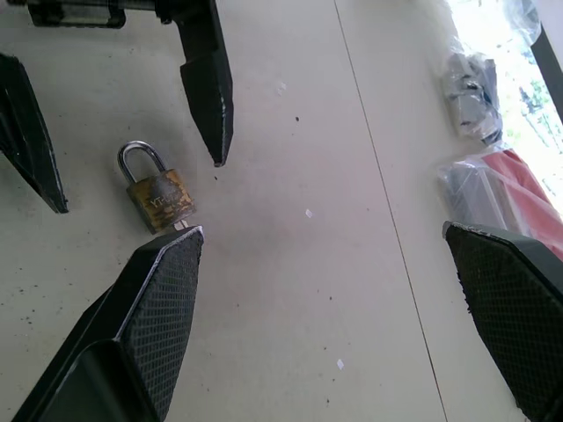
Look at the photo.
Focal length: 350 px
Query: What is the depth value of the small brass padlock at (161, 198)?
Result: The depth is 15.7 cm.
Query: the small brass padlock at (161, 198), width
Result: I'd put it at 2.5 cm.
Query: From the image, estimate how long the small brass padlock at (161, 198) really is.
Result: Approximately 4.3 cm.
